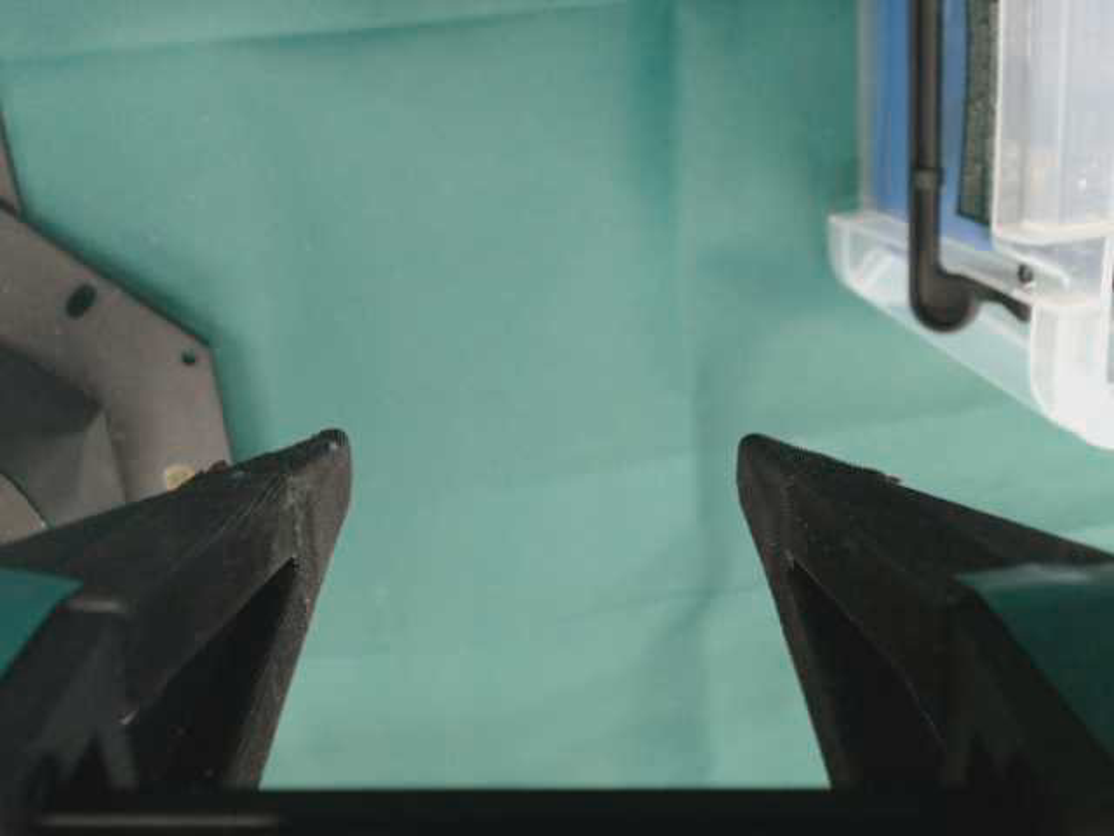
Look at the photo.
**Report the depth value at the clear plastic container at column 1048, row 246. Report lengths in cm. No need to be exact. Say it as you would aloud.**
Twenty-seven centimetres

